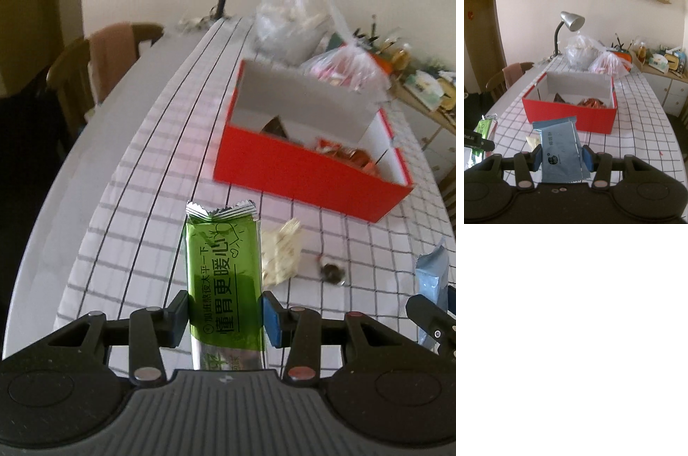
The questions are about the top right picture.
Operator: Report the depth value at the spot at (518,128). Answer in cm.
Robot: Roughly 41 cm.
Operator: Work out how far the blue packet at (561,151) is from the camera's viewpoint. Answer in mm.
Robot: Somewhere near 124 mm.
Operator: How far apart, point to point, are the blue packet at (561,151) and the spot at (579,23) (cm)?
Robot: About 88 cm apart.
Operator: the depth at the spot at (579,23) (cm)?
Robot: Somewhere near 72 cm.
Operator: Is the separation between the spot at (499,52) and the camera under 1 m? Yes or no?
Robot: no
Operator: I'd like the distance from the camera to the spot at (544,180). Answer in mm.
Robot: Looks like 104 mm.
